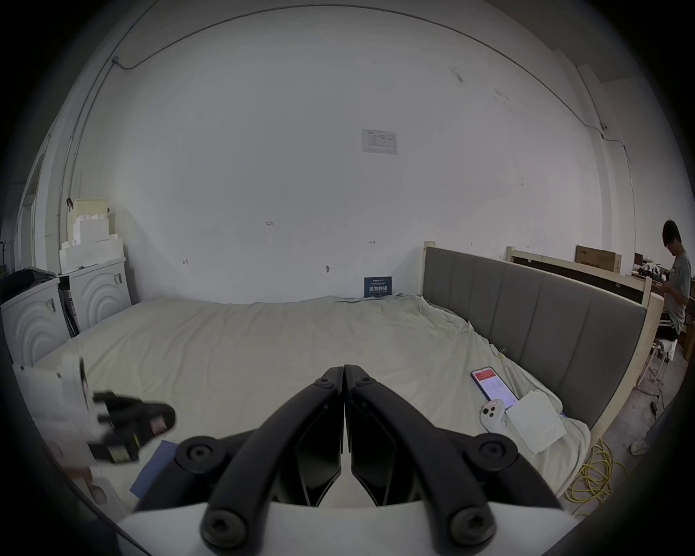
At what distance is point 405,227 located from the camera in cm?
121.0

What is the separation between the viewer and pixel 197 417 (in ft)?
1.065

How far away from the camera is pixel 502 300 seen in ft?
1.779

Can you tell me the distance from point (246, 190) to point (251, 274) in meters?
0.514

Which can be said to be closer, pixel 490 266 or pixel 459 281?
pixel 490 266

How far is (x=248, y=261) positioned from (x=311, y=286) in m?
0.414

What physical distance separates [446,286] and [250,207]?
1156 mm

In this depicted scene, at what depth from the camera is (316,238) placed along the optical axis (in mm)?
1170

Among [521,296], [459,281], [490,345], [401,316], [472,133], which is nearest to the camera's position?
[521,296]

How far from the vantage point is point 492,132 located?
1.097 m

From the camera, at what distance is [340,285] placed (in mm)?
1244

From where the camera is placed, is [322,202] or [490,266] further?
[322,202]

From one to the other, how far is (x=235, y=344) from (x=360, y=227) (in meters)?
0.896

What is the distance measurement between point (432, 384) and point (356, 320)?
0.466m

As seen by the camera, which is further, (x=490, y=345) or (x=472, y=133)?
(x=472, y=133)

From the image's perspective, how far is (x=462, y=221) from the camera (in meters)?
1.237

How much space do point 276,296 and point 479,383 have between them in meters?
1.126

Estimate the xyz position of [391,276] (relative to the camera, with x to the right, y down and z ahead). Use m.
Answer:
(0.276, -0.017, 1.266)

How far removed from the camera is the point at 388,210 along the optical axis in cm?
117.6

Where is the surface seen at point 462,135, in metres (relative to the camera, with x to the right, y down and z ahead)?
(0.822, -1.026, 1.095)

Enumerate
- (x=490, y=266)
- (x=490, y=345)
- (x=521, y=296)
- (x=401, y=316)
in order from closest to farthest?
(x=521, y=296), (x=490, y=345), (x=490, y=266), (x=401, y=316)

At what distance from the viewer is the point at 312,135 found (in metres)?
1.024

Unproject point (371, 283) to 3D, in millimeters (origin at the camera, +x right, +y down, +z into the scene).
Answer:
(145, 32, 1263)
